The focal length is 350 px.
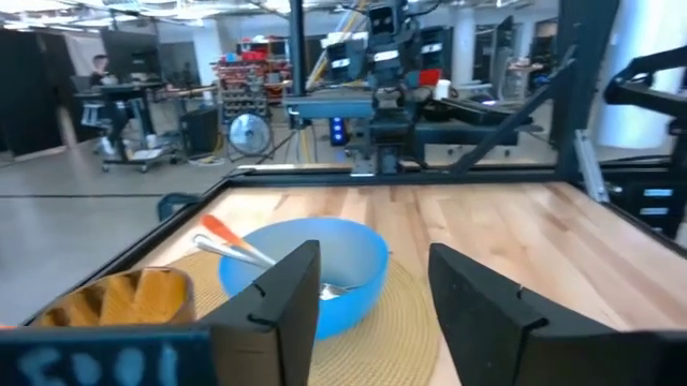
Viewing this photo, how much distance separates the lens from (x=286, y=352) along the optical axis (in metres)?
0.07

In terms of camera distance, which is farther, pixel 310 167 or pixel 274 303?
pixel 310 167

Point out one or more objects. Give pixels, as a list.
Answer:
- bowl (326, 263)

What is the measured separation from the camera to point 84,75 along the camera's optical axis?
3463 millimetres

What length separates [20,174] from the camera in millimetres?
2860

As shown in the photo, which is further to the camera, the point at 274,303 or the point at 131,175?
the point at 131,175

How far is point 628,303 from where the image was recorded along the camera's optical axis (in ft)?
0.94

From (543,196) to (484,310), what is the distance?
0.46 metres

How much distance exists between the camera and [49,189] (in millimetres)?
2576

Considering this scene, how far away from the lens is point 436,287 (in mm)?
98

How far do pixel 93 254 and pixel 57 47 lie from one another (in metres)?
2.83

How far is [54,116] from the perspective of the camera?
3469mm

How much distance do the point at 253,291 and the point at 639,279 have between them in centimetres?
37.5

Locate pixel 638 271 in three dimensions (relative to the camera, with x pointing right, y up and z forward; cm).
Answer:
(27.1, -7.1, 31.9)

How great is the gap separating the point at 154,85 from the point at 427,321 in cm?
404.7

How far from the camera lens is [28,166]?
3003 mm

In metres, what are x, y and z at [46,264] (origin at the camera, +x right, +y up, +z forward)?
(-1.527, -0.349, 1.751)

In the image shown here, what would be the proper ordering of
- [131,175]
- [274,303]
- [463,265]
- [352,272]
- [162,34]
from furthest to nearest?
[162,34]
[131,175]
[352,272]
[463,265]
[274,303]
